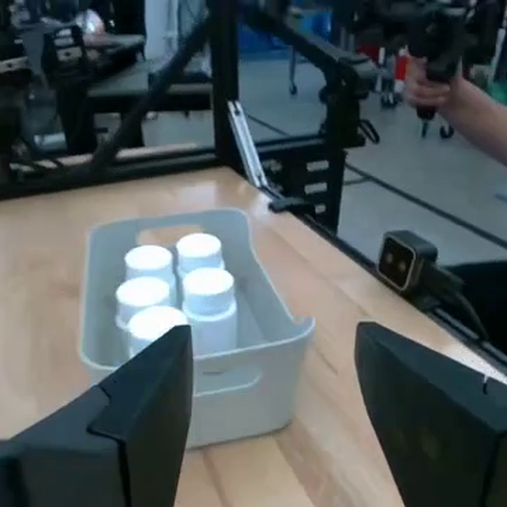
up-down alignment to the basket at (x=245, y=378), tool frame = 4.0 inches down
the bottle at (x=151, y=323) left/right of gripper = Left
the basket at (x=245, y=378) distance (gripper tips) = 6.4 inches
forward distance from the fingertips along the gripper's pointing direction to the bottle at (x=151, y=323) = 6.0 inches
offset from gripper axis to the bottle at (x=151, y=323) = 2.3 inches left and 3.0 inches down
